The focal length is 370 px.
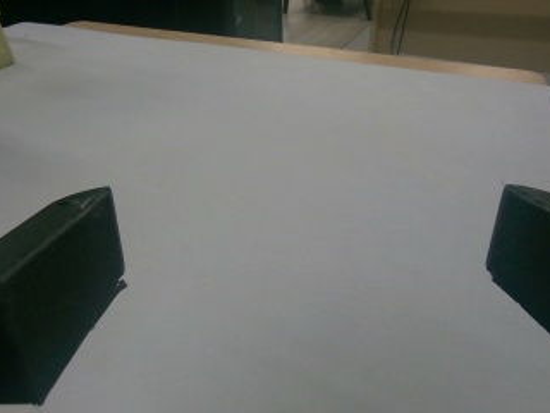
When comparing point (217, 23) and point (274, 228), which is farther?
point (217, 23)

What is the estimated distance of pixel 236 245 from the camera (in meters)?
0.22

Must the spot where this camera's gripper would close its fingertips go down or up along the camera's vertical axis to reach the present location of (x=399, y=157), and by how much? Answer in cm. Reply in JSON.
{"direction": "up", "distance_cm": 4.4}

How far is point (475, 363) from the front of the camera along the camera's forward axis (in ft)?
0.53

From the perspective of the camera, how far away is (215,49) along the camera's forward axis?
50.8 cm

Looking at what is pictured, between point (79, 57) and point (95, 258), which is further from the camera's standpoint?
point (79, 57)

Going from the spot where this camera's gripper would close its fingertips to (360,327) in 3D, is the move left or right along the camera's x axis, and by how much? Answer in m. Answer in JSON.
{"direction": "right", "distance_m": 0.031}

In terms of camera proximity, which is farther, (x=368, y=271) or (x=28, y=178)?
(x=28, y=178)

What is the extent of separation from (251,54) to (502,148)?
324mm

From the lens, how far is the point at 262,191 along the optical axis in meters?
0.26

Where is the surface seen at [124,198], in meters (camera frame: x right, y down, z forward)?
(-0.103, -0.005, 0.257)

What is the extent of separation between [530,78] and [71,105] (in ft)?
1.72

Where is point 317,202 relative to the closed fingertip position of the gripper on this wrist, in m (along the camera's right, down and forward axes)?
(0.018, -0.009, 0.135)

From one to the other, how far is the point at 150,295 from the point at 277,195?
0.10m

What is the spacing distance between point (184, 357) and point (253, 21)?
74.94 inches

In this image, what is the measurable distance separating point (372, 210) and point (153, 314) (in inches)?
5.61

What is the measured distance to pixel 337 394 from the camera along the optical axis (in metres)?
0.15

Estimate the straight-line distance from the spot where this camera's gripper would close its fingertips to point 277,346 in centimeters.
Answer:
8.1

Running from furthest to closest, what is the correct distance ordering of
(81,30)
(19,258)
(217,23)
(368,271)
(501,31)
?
(217,23)
(501,31)
(81,30)
(368,271)
(19,258)

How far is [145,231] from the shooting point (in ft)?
0.76

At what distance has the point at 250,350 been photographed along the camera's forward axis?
6.66 inches

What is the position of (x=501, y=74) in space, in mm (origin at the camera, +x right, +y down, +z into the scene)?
(278, -162, 454)

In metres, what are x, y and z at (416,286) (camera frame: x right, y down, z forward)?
(0.074, 0.042, 0.194)

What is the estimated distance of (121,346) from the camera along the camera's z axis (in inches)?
6.80

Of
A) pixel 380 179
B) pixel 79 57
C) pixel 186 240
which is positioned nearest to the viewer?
pixel 186 240

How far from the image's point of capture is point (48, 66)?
1.562 ft

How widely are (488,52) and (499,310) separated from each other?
1460 millimetres
